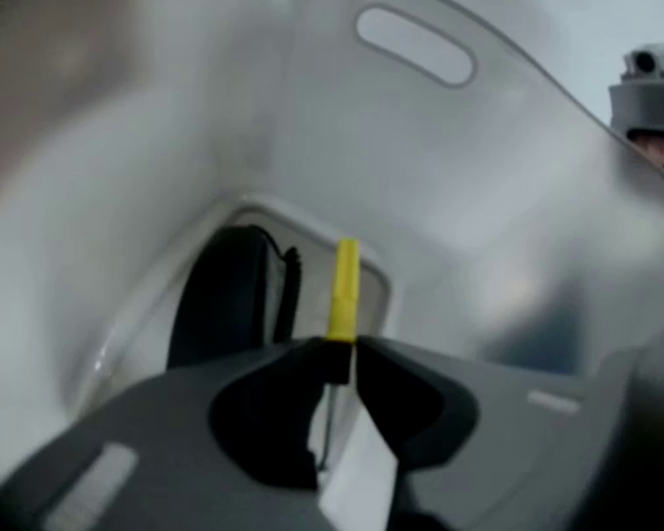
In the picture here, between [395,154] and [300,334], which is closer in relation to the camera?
[395,154]

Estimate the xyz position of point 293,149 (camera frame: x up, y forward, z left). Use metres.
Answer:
(0.106, 0.161, 0.036)

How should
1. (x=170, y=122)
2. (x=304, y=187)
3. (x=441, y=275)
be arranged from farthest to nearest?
1. (x=441, y=275)
2. (x=304, y=187)
3. (x=170, y=122)

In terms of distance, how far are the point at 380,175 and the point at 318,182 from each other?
0.061 metres

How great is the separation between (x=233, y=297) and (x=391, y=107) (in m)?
0.166

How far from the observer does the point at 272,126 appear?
147mm

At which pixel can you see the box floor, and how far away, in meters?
[370, 285], 0.226 meters

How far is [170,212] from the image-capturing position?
0.142 meters

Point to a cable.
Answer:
[289,293]

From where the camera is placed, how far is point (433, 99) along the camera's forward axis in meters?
0.095

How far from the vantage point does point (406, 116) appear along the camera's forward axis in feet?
0.362

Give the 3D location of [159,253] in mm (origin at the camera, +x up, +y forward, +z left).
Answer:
(8, 151, 160)

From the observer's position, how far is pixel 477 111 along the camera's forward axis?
0.288 feet

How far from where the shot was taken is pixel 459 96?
86 mm

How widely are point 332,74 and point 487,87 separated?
106 mm

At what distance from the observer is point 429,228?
0.581ft

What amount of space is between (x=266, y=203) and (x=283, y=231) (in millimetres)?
41

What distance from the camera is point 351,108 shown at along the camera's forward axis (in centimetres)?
11.8

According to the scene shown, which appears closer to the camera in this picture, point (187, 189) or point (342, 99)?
point (342, 99)
